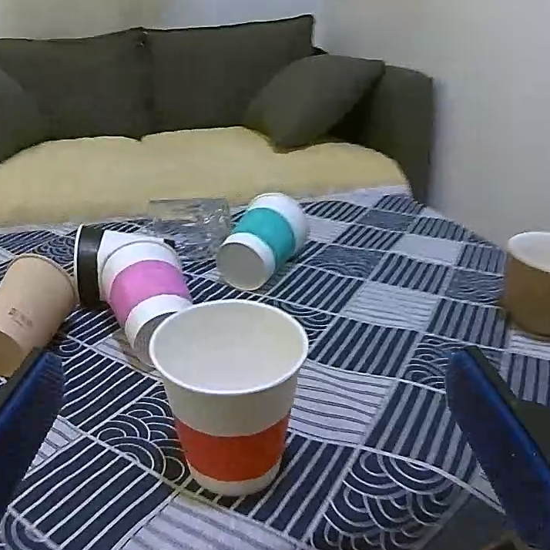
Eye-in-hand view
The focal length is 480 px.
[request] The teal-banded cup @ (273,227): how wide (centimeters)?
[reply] 5.9 centimetres.
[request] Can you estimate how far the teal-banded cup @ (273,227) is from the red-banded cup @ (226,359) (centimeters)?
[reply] 25.4 centimetres.
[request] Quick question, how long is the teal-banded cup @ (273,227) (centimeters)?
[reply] 11.0 centimetres.
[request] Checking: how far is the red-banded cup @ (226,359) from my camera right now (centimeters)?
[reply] 21.4 centimetres.
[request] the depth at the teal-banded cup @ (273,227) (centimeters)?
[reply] 46.0 centimetres.
